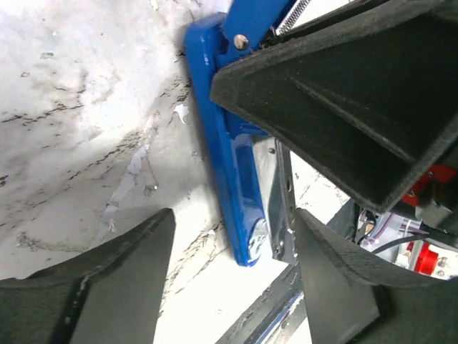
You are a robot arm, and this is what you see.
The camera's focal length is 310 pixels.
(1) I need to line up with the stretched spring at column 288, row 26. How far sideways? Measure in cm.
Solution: For the stretched spring at column 288, row 26: 2.3 centimeters to the right.
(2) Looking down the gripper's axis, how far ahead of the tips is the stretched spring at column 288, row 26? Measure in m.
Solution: Roughly 0.036 meters.
